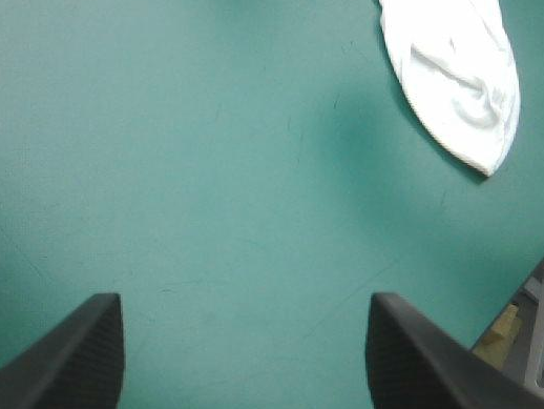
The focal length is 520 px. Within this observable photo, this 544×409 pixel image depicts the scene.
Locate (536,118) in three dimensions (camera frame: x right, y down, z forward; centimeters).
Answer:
(25.0, -8.2, 51.0)

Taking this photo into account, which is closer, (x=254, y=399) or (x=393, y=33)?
(x=254, y=399)

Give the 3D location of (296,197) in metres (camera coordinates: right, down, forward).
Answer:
(0.021, -0.006, 0.454)

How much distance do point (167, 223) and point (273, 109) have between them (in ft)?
0.485

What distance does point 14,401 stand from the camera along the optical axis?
0.073 m

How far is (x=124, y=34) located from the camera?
503 mm

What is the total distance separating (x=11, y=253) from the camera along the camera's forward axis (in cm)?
41.0

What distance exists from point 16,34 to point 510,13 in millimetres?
502

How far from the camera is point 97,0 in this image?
516 millimetres

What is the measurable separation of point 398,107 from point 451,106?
0.157 ft

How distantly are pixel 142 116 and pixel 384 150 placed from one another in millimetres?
224

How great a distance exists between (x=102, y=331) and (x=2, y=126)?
417mm

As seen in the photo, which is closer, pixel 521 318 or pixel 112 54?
pixel 112 54

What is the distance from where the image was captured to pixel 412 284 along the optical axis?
0.434 m

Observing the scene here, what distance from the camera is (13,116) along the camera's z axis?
1.499ft

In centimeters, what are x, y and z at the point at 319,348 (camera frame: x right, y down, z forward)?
(3.6, 11.1, 40.6)

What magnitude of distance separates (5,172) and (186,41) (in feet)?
0.684

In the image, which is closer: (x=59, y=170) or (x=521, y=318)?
(x=59, y=170)

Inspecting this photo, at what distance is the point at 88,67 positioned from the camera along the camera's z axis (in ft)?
1.588

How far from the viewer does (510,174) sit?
484 mm

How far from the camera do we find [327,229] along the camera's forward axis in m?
0.445
